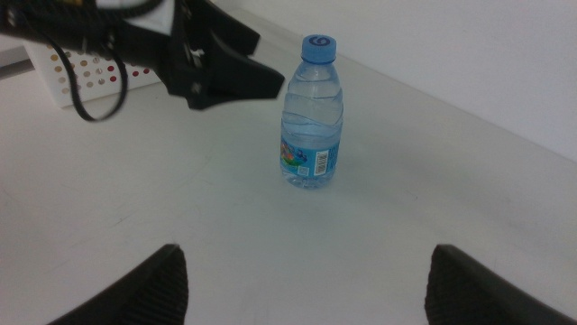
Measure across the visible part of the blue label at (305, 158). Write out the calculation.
Physical size ≈ 6.0 cm
Edge pixels: (281, 156), (336, 161)
Size in the image = √((336 - 281)² + (161 - 156)²) = 55 px
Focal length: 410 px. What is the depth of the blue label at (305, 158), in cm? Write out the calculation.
Distance from the camera = focal length · physical size / size in the image = 410 · 6.0 / 55 = 44.7 cm
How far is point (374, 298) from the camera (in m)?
0.360
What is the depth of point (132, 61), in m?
0.294
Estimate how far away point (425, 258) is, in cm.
39.2
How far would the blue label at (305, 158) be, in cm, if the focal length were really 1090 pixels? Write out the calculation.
Distance from the camera = focal length · physical size / size in the image = 1090 · 6.0 / 55 = 118.9 cm
